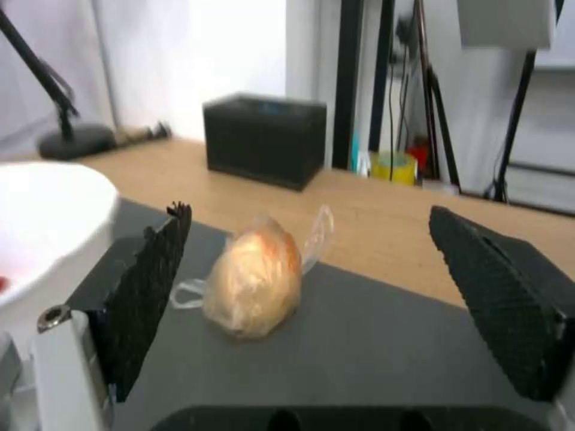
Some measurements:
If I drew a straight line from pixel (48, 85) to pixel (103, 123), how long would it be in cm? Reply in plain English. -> Roughly 18.7 cm.
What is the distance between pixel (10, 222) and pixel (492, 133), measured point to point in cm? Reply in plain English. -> The distance is about 267.3 cm.
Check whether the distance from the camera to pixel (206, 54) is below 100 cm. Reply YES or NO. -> YES
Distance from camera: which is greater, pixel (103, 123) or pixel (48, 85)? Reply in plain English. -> Pixel (103, 123) is more distant.
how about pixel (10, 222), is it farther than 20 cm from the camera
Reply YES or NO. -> YES
